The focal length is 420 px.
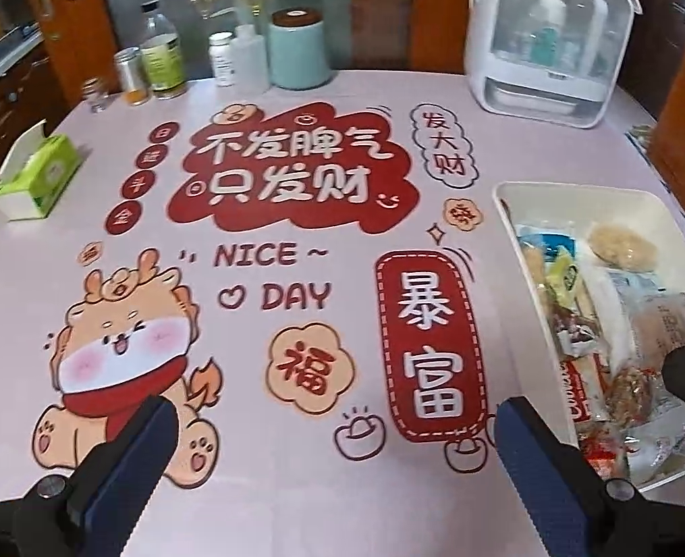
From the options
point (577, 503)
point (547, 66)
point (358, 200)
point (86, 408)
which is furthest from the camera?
point (547, 66)

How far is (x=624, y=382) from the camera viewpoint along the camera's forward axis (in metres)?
0.286

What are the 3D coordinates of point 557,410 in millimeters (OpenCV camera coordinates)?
(155, 94, 259)

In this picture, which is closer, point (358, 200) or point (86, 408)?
point (86, 408)

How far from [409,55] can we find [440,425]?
0.688 m

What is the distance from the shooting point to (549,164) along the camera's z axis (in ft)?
1.793

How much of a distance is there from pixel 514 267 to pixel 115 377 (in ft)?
1.261

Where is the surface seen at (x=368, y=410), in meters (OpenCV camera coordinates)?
(0.022, 0.111, 0.338)

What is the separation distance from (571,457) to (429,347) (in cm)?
29.7

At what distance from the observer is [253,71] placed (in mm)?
637

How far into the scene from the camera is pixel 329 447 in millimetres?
318

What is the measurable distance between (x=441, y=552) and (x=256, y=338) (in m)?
0.249

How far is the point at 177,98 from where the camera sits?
674mm

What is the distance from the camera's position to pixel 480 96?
23.85 inches

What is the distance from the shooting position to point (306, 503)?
28.9cm

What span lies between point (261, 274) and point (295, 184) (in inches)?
5.68

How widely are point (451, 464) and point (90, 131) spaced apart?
76.8 cm

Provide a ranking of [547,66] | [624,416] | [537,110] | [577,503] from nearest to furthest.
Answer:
[577,503] < [624,416] < [547,66] < [537,110]

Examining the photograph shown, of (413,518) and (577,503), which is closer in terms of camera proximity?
(577,503)

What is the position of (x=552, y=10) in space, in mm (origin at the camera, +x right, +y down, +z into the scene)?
(330, -418, 486)

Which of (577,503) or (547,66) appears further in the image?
(547,66)

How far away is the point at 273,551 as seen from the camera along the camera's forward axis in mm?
264

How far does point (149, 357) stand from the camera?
0.365 meters
